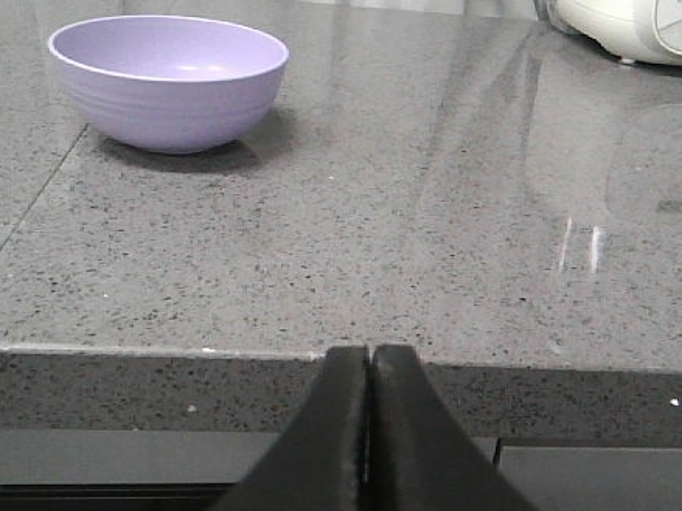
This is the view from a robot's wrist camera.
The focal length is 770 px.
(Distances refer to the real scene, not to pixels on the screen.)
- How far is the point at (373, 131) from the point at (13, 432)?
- Around 11.6 inches.
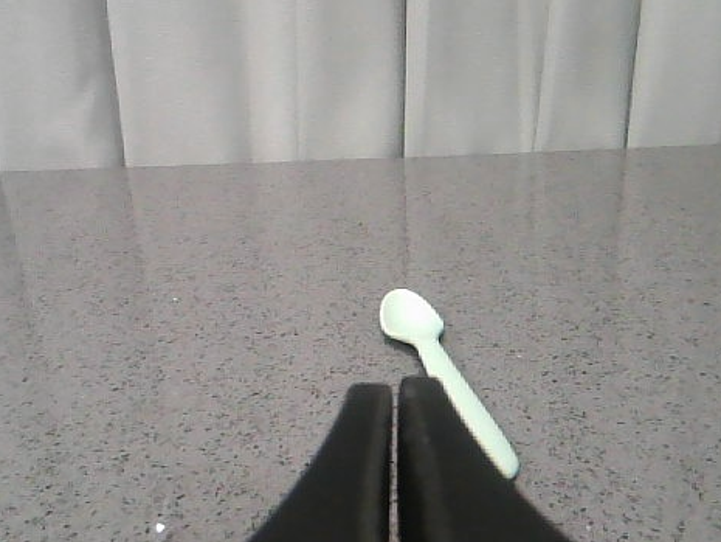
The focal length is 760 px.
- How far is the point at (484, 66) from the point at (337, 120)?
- Around 6.1 inches.
